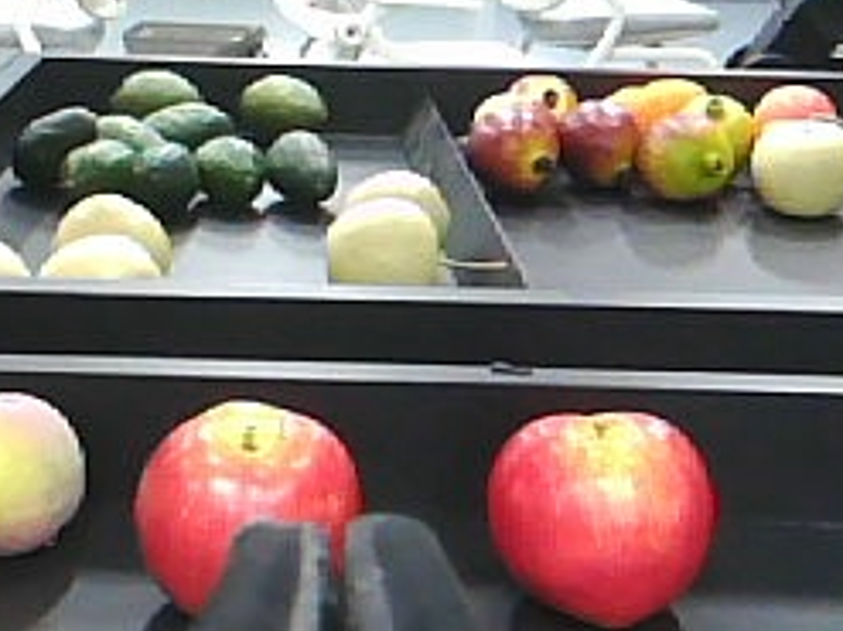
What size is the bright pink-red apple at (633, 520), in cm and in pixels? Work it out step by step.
Actual span ≈ 9.5 cm
Edge pixels: (489, 520), (715, 520)
Span in pixels = 715 - 489 = 226 px
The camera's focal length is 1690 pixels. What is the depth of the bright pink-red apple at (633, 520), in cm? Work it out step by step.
Depth = focal length × actual span / span in pixels = 1690 × 9.5 / 226 = 71.0 cm
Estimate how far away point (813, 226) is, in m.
1.340
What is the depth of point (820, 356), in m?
0.926
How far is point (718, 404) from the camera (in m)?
0.819
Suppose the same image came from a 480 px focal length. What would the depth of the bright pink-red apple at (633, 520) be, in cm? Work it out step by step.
Depth = focal length × actual span / span in pixels = 480 × 9.5 / 226 = 20.2 cm
